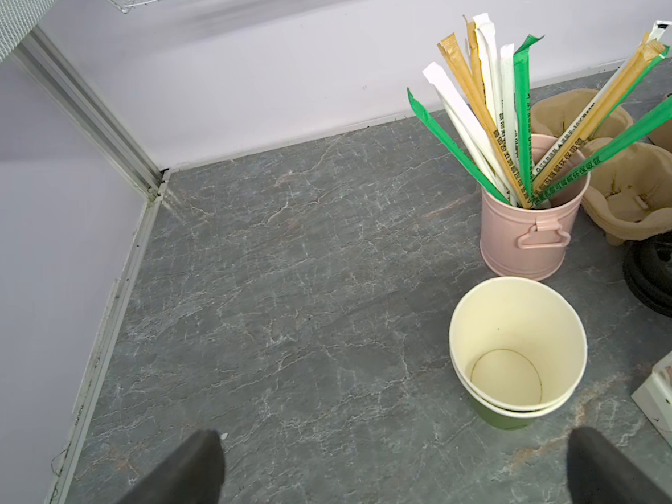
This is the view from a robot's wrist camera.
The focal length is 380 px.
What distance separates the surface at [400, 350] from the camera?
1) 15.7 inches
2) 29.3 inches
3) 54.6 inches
1) 15.7 inches

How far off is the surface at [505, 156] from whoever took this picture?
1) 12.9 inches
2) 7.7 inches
1) 12.9 inches

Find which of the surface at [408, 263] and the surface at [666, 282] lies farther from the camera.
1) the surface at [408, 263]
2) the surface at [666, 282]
1) the surface at [408, 263]

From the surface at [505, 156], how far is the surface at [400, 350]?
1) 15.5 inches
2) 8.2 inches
2) 8.2 inches

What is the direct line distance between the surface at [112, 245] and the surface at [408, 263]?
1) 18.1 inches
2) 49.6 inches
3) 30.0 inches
1) 18.1 inches

